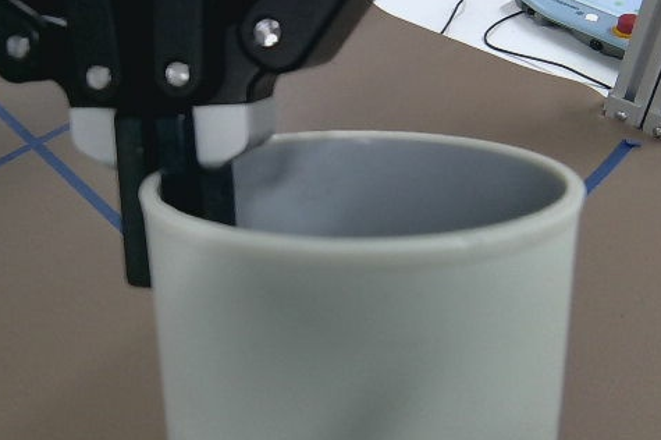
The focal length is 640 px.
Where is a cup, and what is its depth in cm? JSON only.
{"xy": [363, 334], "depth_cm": 10.6}
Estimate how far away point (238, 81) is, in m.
0.133
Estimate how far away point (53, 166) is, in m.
0.582
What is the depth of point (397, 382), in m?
0.109
